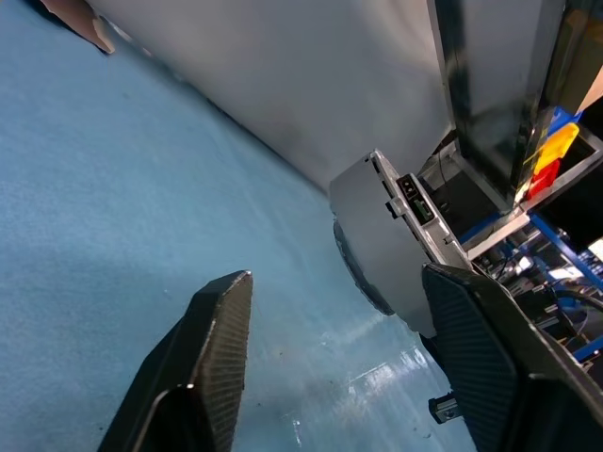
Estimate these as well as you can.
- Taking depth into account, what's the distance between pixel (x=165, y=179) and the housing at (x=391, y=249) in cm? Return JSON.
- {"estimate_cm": 21.3}
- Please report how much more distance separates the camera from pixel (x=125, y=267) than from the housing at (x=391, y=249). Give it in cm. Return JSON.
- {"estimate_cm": 7.2}
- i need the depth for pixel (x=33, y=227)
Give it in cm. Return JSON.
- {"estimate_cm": 16.8}
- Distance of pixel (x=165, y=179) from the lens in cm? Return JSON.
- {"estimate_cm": 28.4}
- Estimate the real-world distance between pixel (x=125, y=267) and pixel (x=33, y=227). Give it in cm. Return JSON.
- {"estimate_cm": 4.7}
